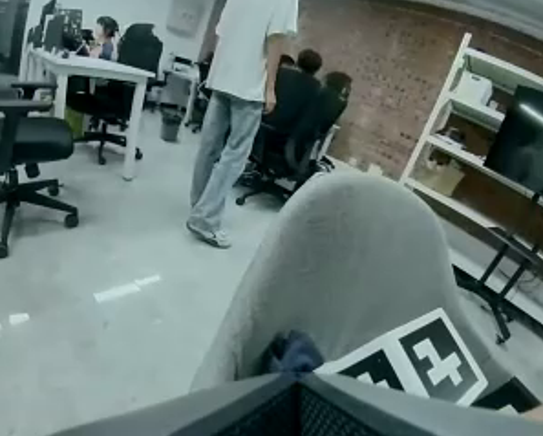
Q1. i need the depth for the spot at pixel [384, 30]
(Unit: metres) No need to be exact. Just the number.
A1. 2.7

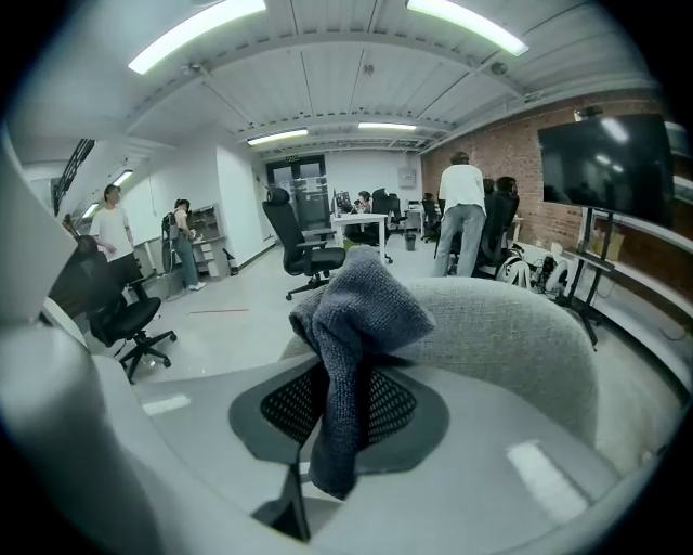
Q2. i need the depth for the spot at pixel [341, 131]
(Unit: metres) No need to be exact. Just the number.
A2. 3.1

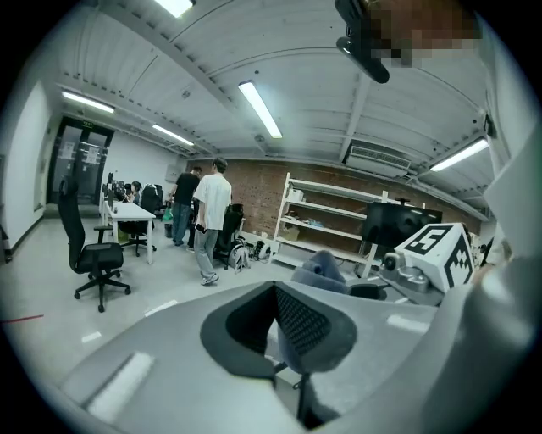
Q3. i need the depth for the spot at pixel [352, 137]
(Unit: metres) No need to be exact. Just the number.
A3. 1.7

